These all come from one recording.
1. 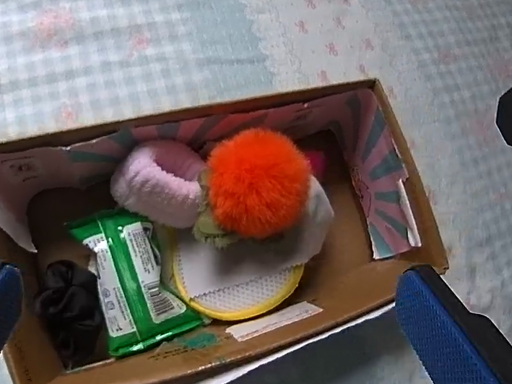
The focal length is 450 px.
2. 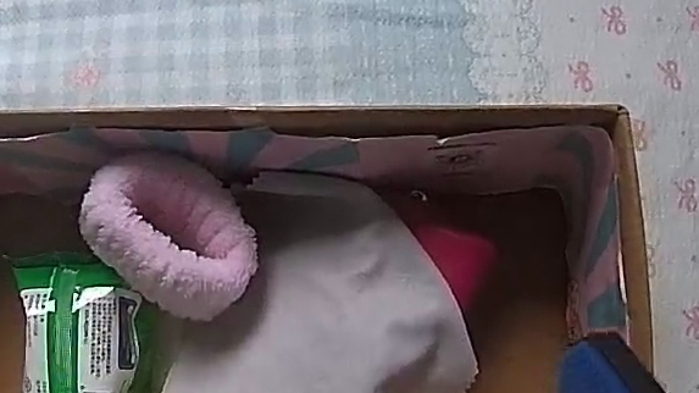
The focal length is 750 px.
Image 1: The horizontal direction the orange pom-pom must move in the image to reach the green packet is left.
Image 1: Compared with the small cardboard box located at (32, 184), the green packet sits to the right in the photo.
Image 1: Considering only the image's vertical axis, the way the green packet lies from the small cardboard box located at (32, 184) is down.
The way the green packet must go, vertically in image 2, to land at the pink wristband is up.
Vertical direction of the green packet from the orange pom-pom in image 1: down
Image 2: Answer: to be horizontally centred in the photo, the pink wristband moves right.
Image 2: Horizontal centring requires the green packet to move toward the right.
